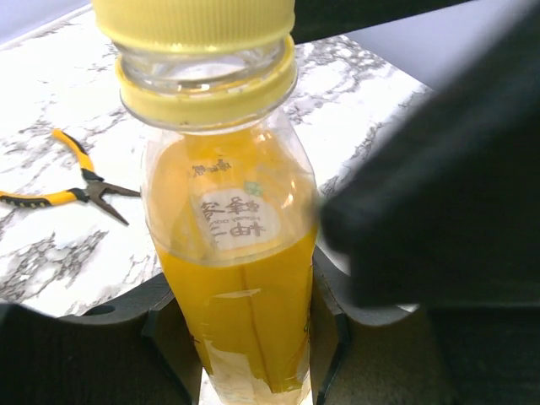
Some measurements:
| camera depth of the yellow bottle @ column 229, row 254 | 0.069 metres. |
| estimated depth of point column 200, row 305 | 0.078 metres. |
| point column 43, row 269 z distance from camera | 0.351 metres. |
